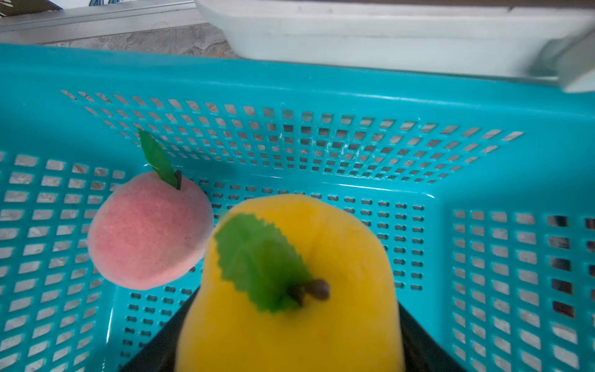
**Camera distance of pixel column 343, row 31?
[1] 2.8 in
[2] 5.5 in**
1

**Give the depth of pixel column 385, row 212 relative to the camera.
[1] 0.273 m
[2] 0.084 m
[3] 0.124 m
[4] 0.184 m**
4

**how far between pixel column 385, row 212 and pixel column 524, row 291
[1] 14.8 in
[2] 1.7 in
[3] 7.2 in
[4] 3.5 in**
4

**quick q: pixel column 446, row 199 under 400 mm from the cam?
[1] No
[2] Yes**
2

